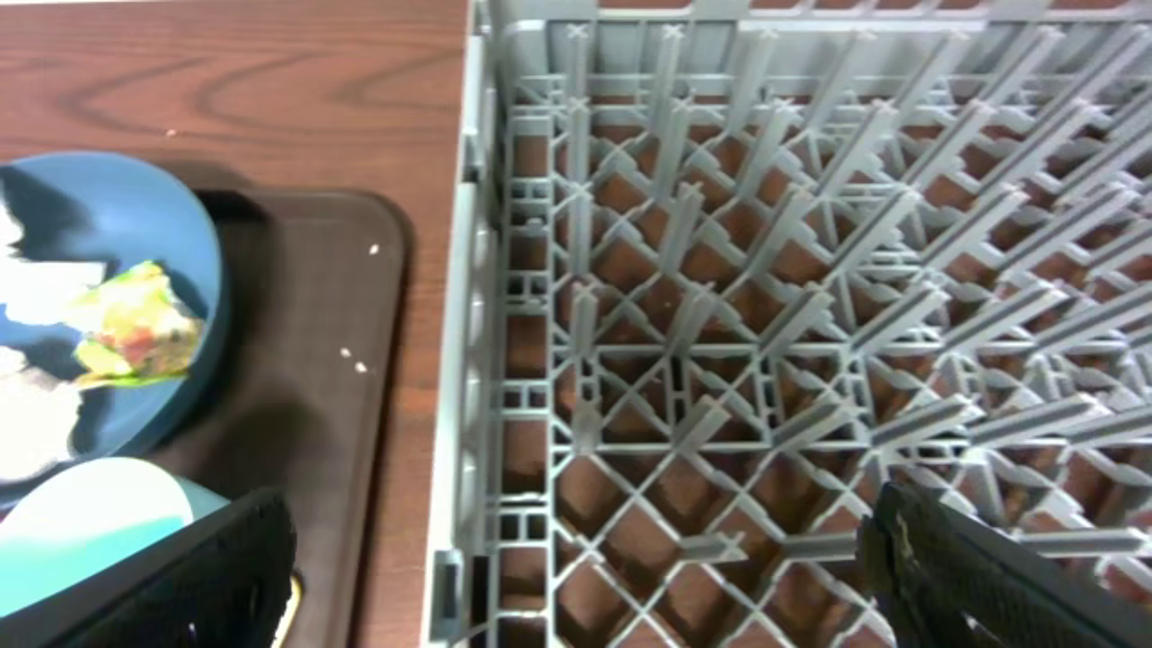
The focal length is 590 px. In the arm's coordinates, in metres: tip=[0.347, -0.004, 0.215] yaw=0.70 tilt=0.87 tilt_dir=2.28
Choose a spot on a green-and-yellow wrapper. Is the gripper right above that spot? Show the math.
Green-and-yellow wrapper: at (141, 330)
Where the gripper would land: (571, 574)
Gap right in the picture ≈ -0.239 m
Gap up in the picture ≈ 0.120 m
Picture right, in the arm's axes = (cos(yaw), sin(yaw)) = (cos(0.70), sin(0.70)) = (0.765, 0.644)
Picture up, in the arm's axes = (-sin(yaw), cos(yaw)) = (-0.644, 0.765)
Move = gap right · picture right + gap up · picture up = -0.239 · (0.765, 0.644) + 0.120 · (-0.644, 0.765) = (-0.260, -0.062) m
New position = tip + move = (0.347, -0.004) + (-0.260, -0.062) = (0.087, -0.066) m
Length of the move = √((-0.260)² + (-0.062)²) = 0.267 m
Lined up (within 0.02 m)? 0.267 ≥ 0.02, so no
